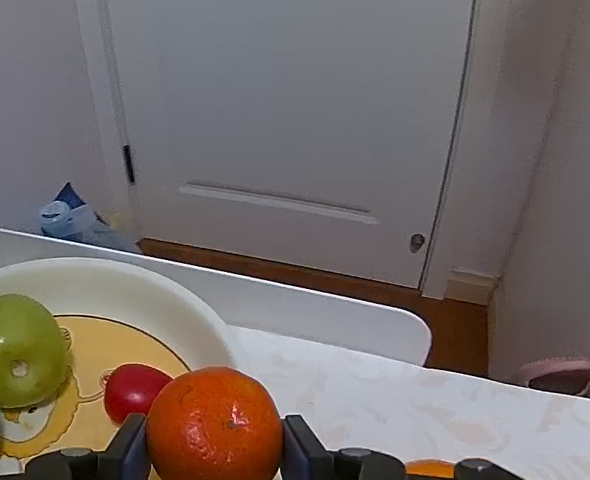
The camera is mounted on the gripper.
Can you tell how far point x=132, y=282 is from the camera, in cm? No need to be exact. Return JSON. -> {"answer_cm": 28}
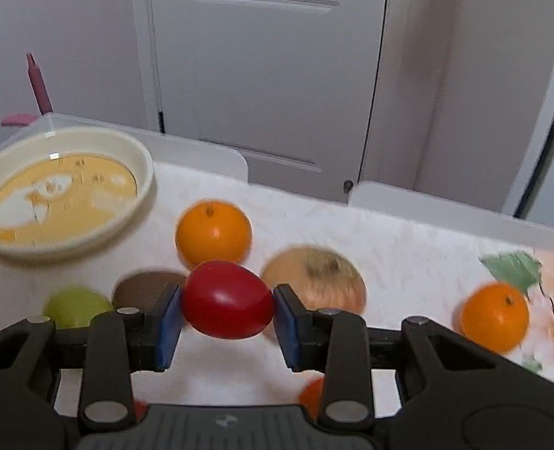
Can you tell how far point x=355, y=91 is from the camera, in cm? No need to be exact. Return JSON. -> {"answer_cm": 120}
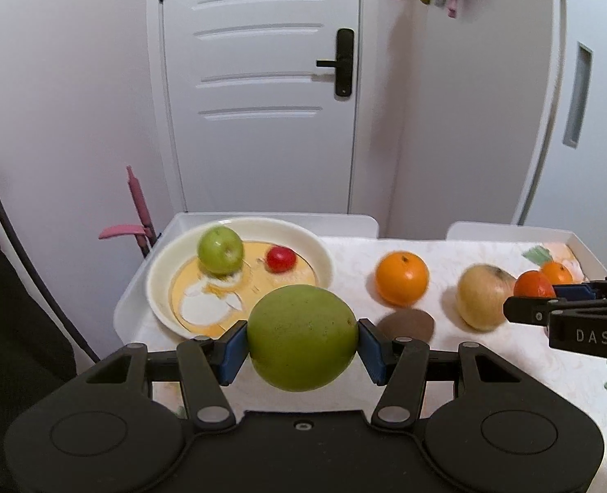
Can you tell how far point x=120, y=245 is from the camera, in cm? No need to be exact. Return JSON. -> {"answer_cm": 94}
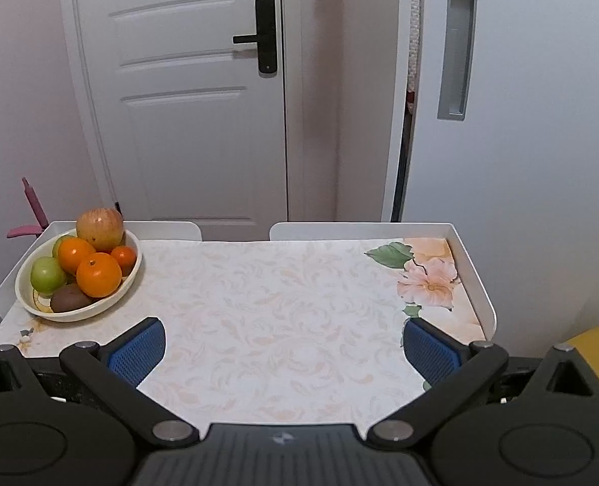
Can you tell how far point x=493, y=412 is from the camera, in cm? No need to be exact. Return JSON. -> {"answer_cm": 6}
